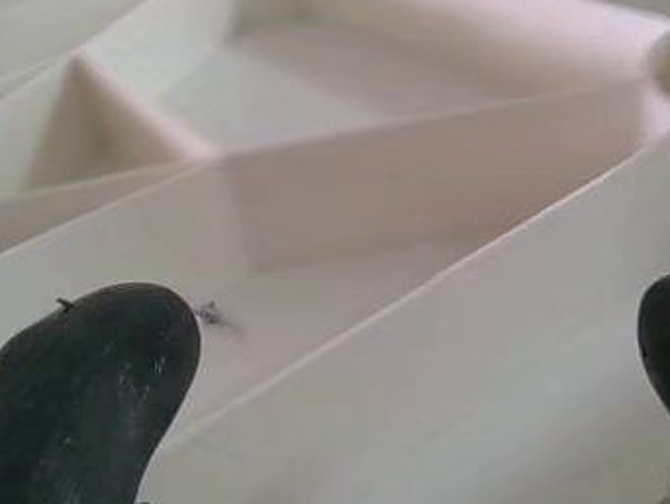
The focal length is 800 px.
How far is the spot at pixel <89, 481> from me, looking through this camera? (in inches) 2.9 inches.
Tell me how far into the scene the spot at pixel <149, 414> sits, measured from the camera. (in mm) 89 millimetres.
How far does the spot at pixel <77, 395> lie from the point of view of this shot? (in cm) 7.2 centimetres.
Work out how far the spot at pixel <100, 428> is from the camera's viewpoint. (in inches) 3.0 inches.
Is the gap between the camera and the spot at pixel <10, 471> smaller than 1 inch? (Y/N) N.
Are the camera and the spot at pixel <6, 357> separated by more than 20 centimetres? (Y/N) N.
